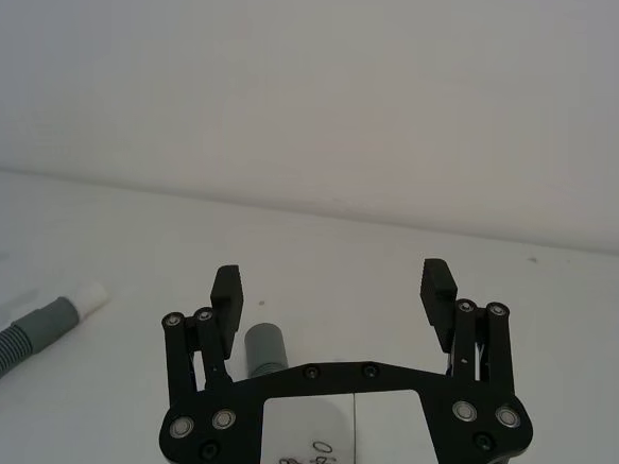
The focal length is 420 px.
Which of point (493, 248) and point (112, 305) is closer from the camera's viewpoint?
point (112, 305)

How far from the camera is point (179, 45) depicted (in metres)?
0.41

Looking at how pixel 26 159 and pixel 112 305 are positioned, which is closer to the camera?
pixel 112 305

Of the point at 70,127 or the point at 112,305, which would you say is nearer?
the point at 112,305

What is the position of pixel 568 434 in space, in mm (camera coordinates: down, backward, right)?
(128, -260, 164)

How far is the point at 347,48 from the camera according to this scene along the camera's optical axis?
14.79 inches

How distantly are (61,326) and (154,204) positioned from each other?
0.19 m

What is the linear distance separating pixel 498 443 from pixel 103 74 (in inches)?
18.94

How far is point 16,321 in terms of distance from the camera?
0.29m

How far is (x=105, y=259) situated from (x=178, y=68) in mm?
201

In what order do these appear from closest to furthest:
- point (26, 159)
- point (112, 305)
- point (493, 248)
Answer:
point (112, 305) < point (493, 248) < point (26, 159)

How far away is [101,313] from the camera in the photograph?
0.33 metres

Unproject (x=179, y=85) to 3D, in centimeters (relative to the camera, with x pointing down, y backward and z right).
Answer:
(-15.1, -42.9, -13.3)

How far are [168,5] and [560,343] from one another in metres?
0.45

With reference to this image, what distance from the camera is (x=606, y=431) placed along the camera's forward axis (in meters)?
0.26

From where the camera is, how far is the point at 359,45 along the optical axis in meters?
0.37

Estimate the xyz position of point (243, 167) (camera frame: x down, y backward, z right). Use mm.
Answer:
(-72, -465, -73)

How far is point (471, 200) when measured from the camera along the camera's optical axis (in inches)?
16.93

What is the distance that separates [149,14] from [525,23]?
339 mm

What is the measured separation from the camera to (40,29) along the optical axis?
42.3cm

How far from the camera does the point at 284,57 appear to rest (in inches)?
15.41

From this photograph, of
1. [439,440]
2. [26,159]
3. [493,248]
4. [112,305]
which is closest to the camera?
[439,440]

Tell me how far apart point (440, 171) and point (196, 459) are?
37.7 cm
